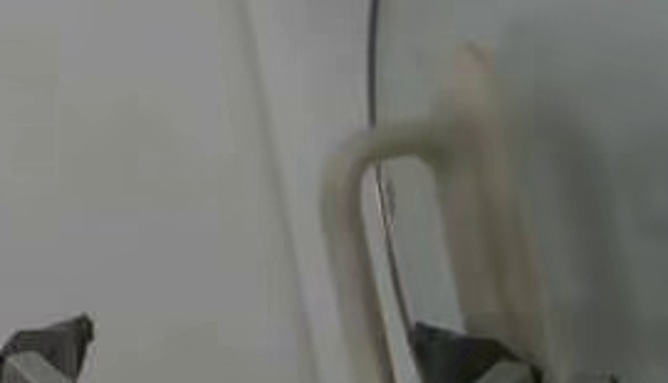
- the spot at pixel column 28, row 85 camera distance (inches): 19.8
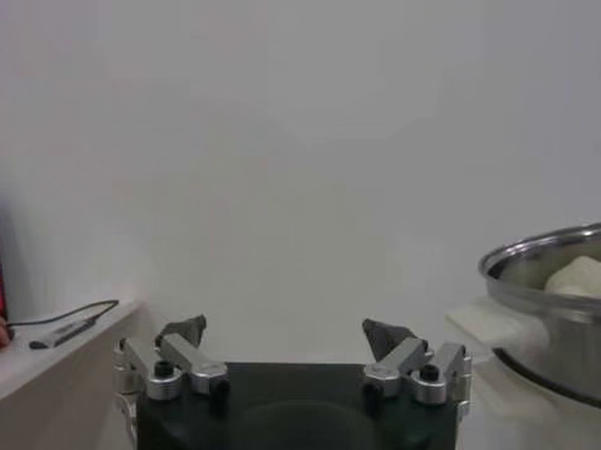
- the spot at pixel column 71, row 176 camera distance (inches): 26.3
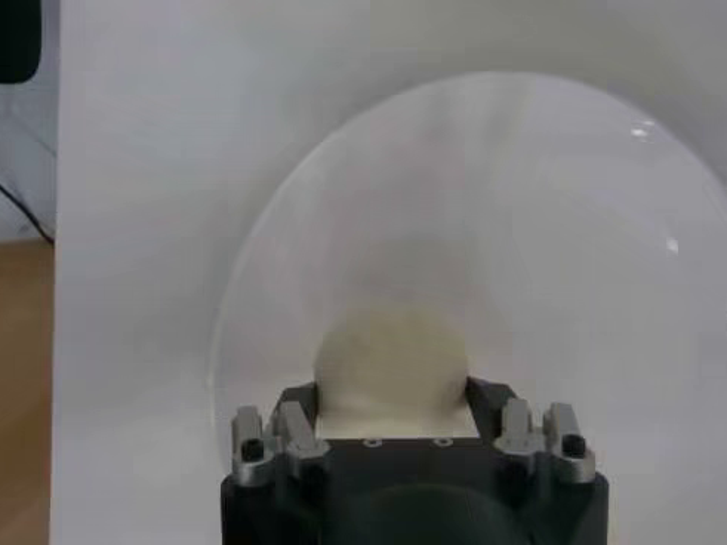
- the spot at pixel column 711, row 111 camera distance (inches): 11.5
